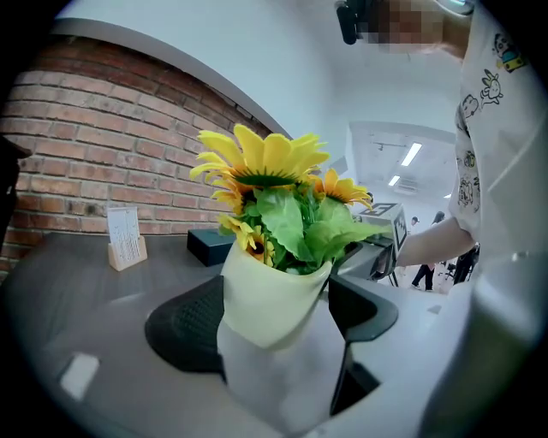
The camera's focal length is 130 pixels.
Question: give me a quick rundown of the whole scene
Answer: A cream pot of yellow artificial-looking sunflowers sits between the black gripper jaws, over a grey tabletop. Behind it are a brick wall, a small white card in a wooden stand and a dark box. On the right, someone in a white top with cartoon prints stands close by, with a bright room and more people further back.

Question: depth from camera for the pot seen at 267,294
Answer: approximately 6.5 centimetres

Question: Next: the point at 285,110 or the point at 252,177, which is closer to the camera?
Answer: the point at 252,177

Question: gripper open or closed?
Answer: Open, jaws apart around the pot

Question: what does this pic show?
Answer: A fisheye view of a gripper at a cream pot of yellow sunflowers on a grey table, with a brick wall behind and a person on the right.

